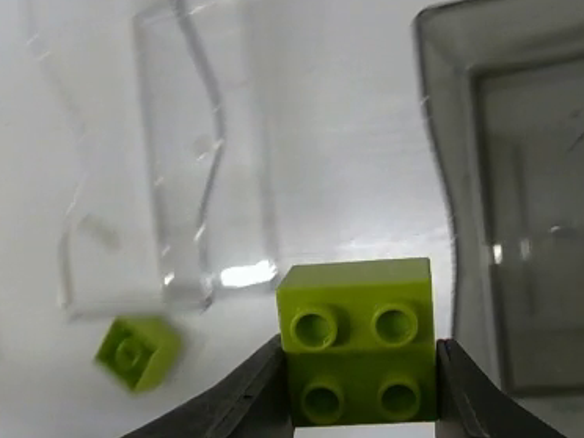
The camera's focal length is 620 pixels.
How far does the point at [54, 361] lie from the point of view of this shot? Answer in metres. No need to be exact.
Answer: 0.38 m
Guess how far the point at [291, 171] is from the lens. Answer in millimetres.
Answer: 310 mm
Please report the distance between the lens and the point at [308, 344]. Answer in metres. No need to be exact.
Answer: 0.13 m
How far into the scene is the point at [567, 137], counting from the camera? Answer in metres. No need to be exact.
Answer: 0.25 m
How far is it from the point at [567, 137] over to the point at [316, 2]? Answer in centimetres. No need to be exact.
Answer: 14 cm
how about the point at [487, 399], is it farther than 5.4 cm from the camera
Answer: yes
